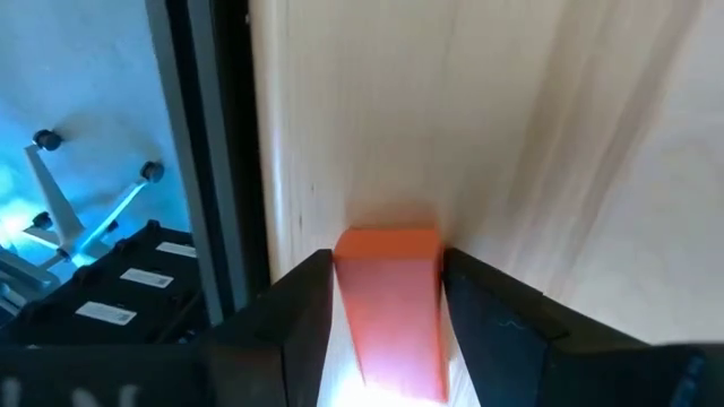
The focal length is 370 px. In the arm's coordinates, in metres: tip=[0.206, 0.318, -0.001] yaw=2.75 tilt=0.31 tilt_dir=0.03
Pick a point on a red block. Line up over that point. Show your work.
Red block: at (386, 296)
Where the gripper would land: (395, 266)
Error right in the picture ≈ -0.002 m
Error up in the picture ≈ -0.006 m
Picture right, in the arm's axes = (cos(yaw), sin(yaw)) = (cos(2.75), sin(2.75)) = (-0.924, 0.382)
Picture up, in the arm's axes = (-sin(yaw), cos(yaw)) = (-0.382, -0.924)
Move = error right · picture right + error up · picture up = -0.002 · (-0.924, 0.382) + (-0.006) · (-0.382, -0.924) = (0.004, 0.005) m
Target = tip + move = (0.206, 0.318) + (0.004, 0.005) = (0.210, 0.323) m
Distance to move = √(0.004² + 0.005²) = 0.006 m
Already lined up (within 0.02 m)? 0.006 < 0.02, so yes
